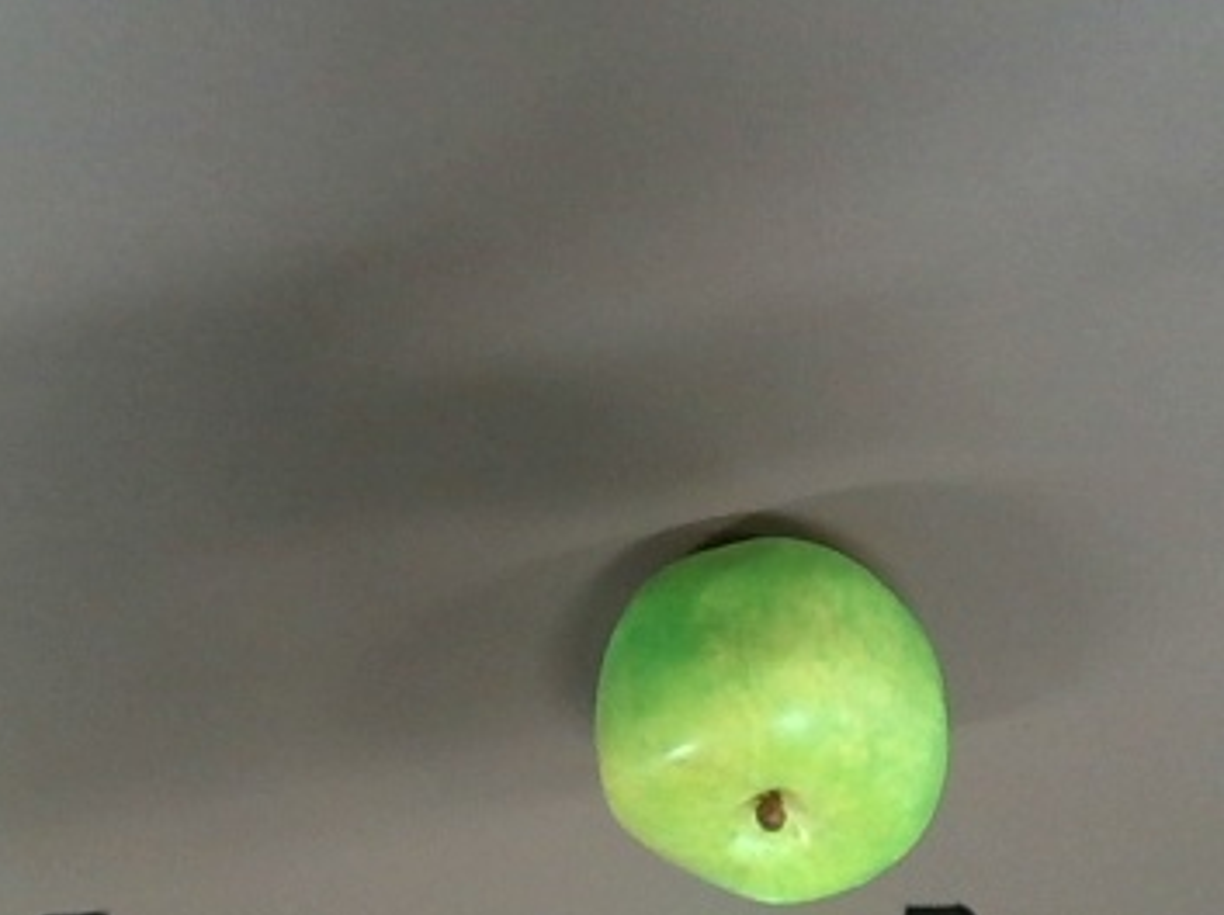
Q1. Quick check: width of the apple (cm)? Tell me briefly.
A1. Around 7.6 centimetres across.

